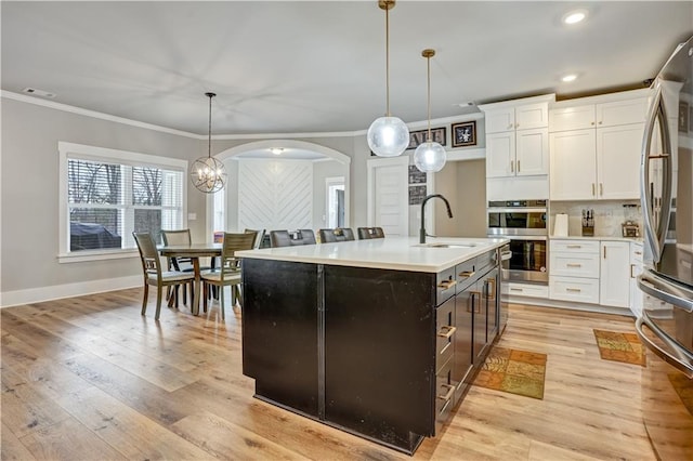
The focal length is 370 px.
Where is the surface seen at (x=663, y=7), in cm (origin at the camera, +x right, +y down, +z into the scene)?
(220, -155, 255)

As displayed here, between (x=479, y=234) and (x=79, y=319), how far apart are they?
520cm

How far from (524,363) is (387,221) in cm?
359

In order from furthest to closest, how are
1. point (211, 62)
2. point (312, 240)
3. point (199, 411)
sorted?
point (211, 62) > point (312, 240) > point (199, 411)

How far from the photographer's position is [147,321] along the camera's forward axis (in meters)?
3.66

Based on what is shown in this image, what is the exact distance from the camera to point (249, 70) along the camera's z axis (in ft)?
12.0

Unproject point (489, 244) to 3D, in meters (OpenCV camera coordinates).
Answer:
(1.08, 0.10, 2.78)

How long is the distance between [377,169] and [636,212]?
344 cm

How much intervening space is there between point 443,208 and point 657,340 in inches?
167

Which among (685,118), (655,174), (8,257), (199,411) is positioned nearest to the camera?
(685,118)

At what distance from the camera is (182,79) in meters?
3.88

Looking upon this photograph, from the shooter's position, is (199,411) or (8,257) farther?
(8,257)

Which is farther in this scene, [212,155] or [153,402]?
[212,155]

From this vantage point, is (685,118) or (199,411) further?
(199,411)

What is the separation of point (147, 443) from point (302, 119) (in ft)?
15.0

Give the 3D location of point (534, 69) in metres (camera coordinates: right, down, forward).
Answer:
(1.85, -1.59, 3.62)

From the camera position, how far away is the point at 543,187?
4277mm

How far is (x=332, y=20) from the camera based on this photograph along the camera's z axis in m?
2.73

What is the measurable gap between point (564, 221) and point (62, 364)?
506 centimetres

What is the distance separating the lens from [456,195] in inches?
228

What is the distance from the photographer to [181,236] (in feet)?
16.9

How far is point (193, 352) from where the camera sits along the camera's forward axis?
9.32 ft

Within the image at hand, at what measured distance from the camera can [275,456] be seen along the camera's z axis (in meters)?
1.59
